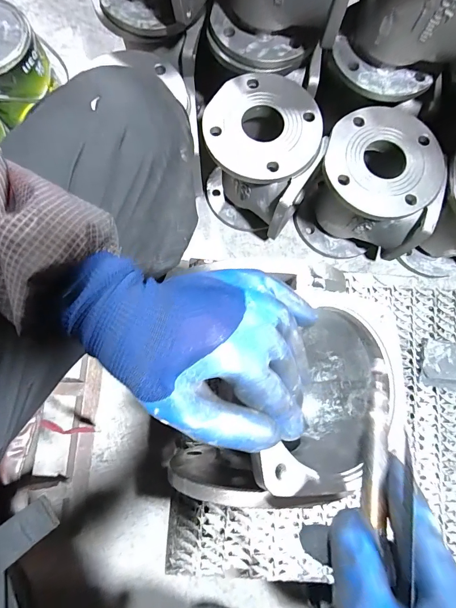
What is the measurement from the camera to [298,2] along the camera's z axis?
1.456 ft

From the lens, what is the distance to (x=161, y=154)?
27.0 centimetres

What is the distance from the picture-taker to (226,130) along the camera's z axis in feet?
1.68

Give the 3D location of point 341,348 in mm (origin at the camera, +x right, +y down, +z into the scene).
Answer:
(114, 45, 343)

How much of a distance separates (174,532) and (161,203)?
38.1cm

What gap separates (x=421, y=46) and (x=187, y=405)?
55.5 cm

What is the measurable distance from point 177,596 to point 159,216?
645 mm

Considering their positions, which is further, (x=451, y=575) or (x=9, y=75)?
(x=9, y=75)

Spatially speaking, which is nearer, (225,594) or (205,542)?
(205,542)

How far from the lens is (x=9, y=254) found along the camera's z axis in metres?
0.17

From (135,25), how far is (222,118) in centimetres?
20.0

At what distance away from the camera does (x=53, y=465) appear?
0.60m

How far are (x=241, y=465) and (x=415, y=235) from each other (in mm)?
440

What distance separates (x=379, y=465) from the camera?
21.7 centimetres

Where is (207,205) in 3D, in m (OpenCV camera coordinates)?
(-0.043, -0.202, 0.691)

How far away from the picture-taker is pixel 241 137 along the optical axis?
51.0 centimetres

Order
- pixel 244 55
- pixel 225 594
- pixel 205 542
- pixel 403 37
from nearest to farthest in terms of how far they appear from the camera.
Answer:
pixel 205 542 < pixel 403 37 < pixel 244 55 < pixel 225 594

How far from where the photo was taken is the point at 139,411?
0.62m

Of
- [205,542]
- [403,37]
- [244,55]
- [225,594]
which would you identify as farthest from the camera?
[225,594]

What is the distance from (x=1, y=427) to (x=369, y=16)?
67.2 centimetres

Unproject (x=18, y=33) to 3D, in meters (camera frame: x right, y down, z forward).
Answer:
(-0.355, -0.458, 0.572)

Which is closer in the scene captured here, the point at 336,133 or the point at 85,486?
the point at 336,133

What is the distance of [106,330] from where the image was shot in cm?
18.7
